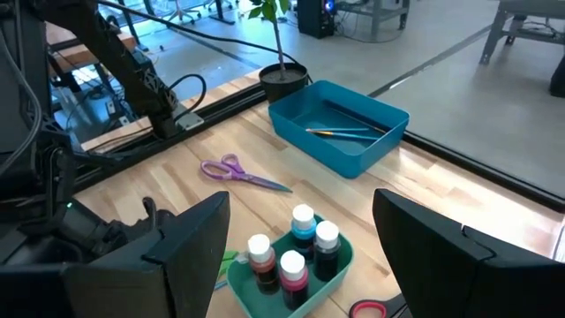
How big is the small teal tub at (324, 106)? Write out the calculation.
Actual size ≈ 27.4 cm
Opposite edges: (272, 103), (390, 150)
Apparent size = √((390 - 272)² + (150 - 103)²) = 127 px
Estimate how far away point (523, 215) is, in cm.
45.0
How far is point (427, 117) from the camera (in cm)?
211.5
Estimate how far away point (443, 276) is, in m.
0.070
